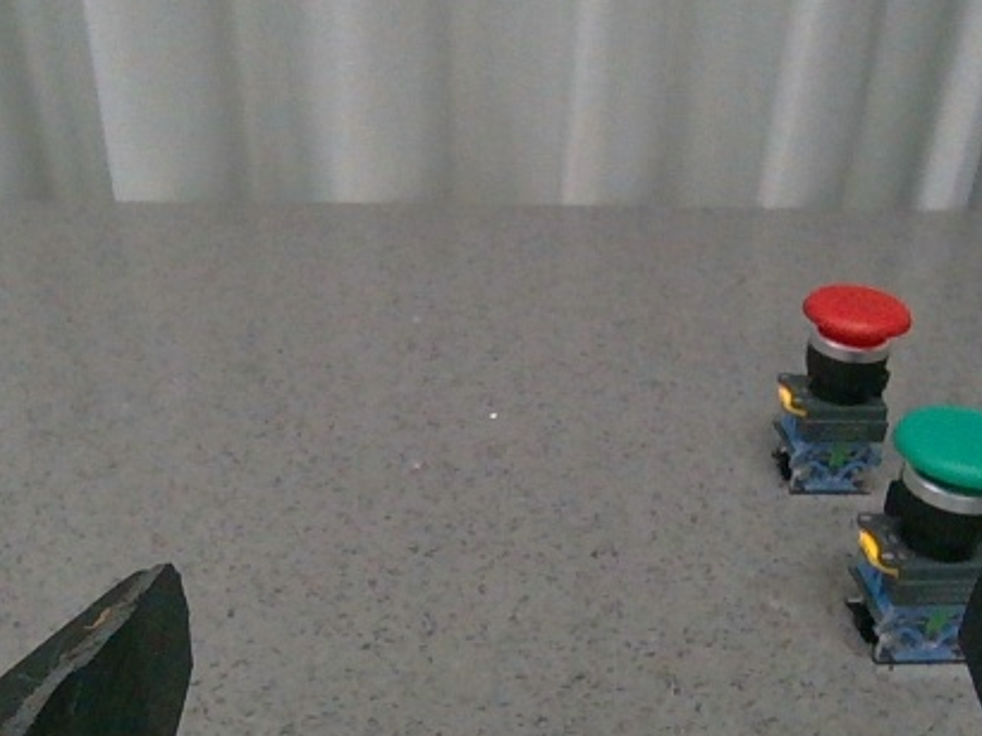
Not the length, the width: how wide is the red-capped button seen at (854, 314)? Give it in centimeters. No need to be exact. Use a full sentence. In reality, the red-capped button seen at (854, 314) is 4 centimeters wide.
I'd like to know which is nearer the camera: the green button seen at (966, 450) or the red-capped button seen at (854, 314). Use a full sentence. Of the red-capped button seen at (854, 314) and the green button seen at (966, 450), the one nearer the lens is the green button.
